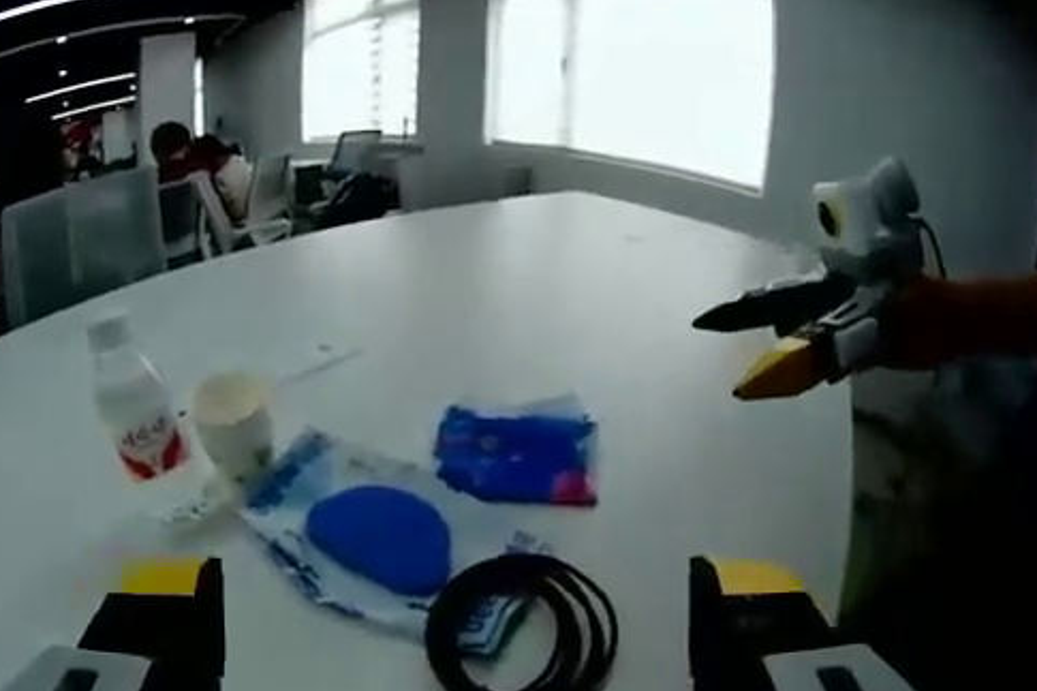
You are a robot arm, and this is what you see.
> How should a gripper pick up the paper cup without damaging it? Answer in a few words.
Grip its sides gently, keeping it upright
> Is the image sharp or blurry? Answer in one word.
Blurry
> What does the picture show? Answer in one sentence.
Several items, including a bottle, a cup, soft packs and a black coil, sit on a white table in an office-like room, with robotic grippers in view.
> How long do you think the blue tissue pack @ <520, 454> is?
13.9 cm
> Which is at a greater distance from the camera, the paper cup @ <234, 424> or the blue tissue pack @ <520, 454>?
The blue tissue pack
